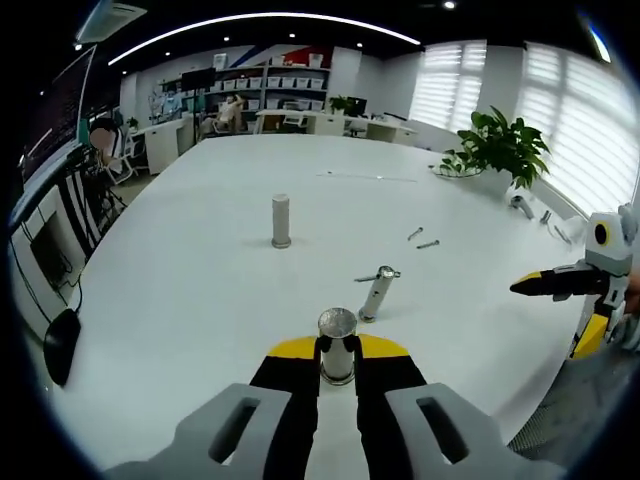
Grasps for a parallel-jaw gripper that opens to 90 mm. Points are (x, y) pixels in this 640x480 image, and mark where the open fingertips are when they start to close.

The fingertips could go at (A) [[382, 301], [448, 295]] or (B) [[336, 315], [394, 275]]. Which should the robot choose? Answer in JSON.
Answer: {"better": "B", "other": "finger_hits_object"}

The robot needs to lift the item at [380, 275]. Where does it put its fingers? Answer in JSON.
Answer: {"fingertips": [[351, 280], [402, 312]]}

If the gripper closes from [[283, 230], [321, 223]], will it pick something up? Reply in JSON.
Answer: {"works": false, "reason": "slips"}

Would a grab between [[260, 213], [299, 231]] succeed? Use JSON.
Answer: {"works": true}

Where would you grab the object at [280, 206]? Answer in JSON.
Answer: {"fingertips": [[263, 221], [297, 220]]}

